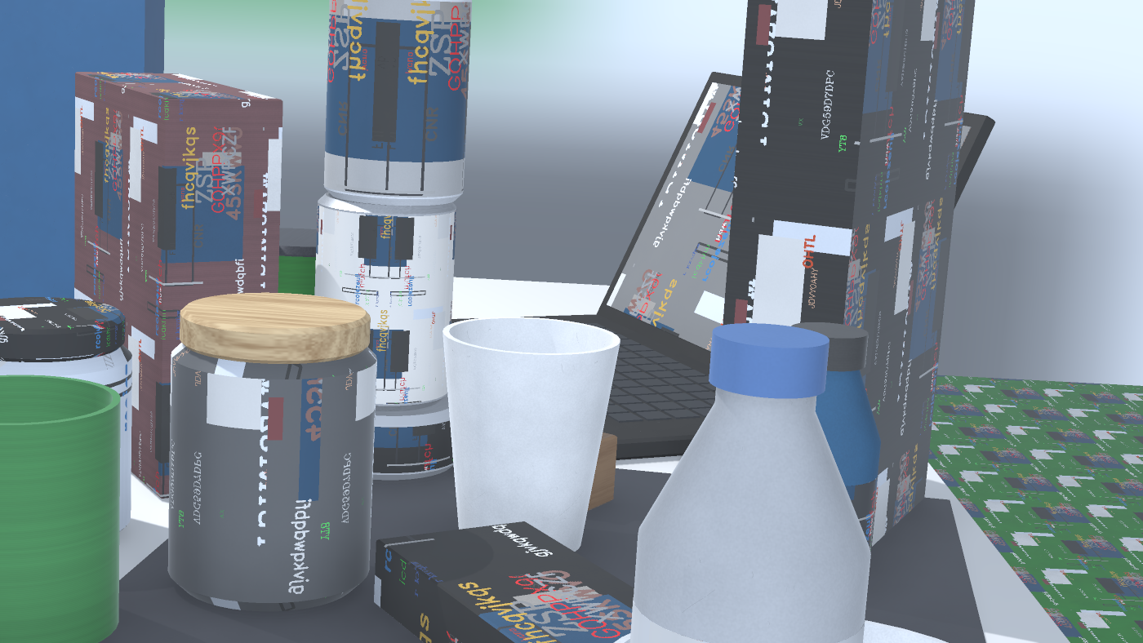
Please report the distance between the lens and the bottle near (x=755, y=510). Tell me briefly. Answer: Estimated at 44.0 cm.
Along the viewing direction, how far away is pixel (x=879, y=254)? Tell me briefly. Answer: It's 80.9 cm away.
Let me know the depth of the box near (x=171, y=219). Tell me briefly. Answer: About 85.5 cm.
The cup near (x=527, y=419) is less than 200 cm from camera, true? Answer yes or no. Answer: Yes
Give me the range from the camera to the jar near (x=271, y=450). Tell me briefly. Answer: Approximately 72.1 cm.
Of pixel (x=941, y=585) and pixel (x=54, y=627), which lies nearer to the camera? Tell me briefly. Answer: Pixel (x=54, y=627) is closer.
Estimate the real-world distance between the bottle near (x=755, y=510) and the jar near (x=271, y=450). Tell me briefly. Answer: That's roughly 32.7 cm.
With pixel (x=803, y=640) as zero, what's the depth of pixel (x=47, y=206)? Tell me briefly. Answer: Approximately 251.5 cm.
